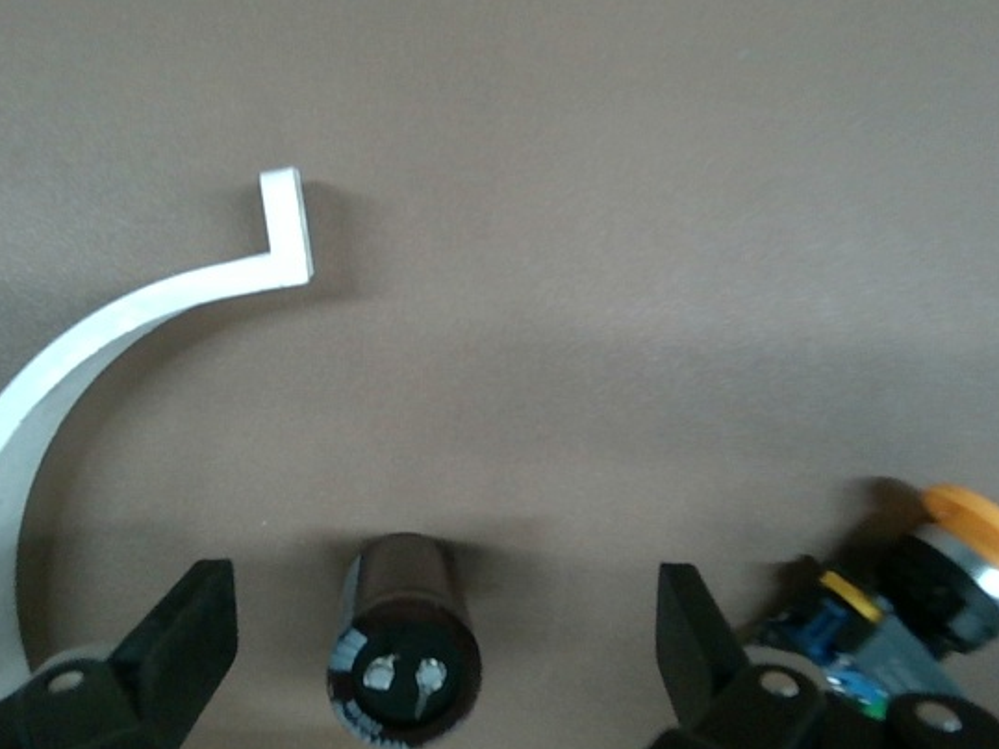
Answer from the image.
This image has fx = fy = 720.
Sorting the capacitor and the white curved bracket by pixel x in ascending order, which comes first, the capacitor or the white curved bracket?
The white curved bracket
If a cursor moved straight across the picture from right to left, would it pass the white curved bracket before the capacitor?
No
